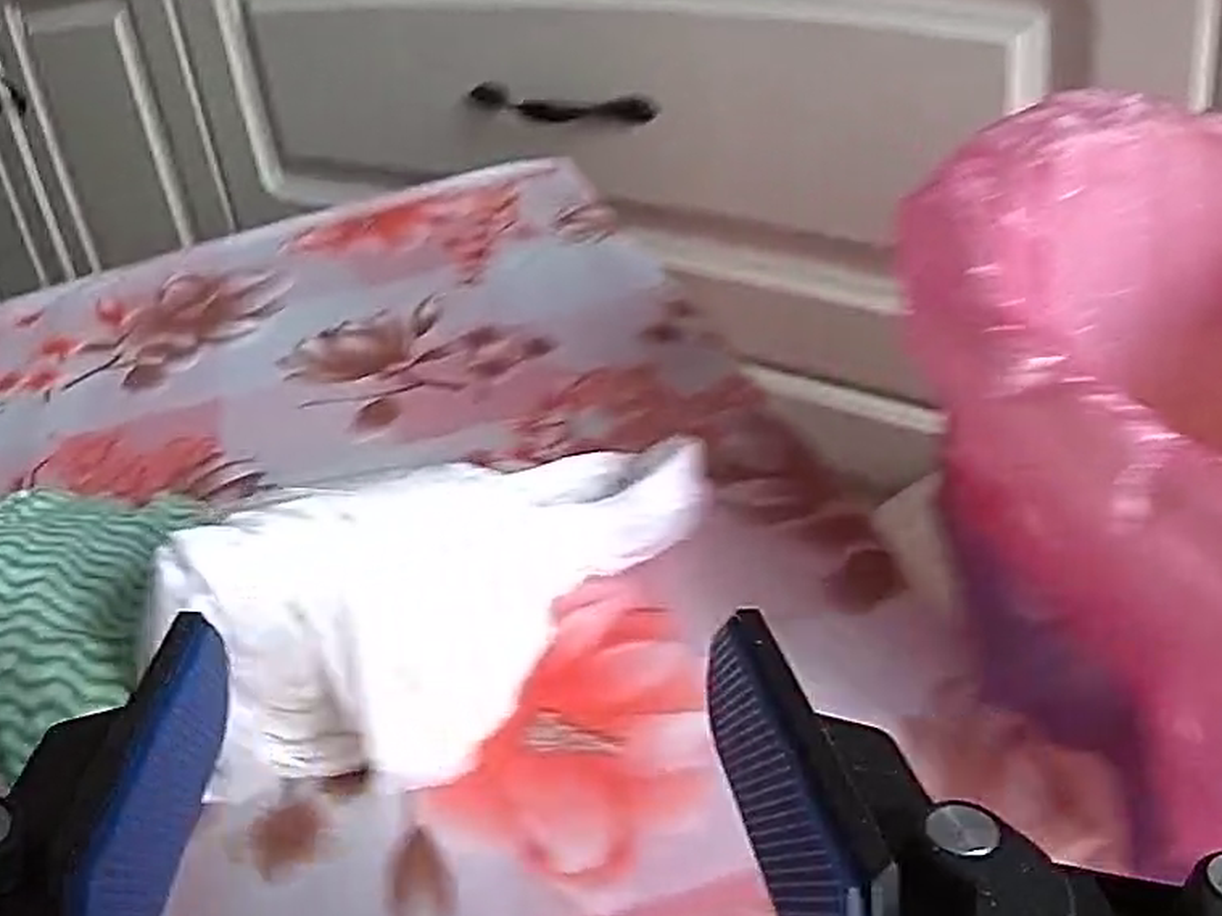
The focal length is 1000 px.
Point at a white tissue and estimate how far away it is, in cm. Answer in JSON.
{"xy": [382, 617], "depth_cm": 18.4}
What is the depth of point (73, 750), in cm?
9.0
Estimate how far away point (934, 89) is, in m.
0.432
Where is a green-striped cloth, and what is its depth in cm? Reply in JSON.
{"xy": [42, 573], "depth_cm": 22.7}
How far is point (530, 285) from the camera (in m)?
0.380
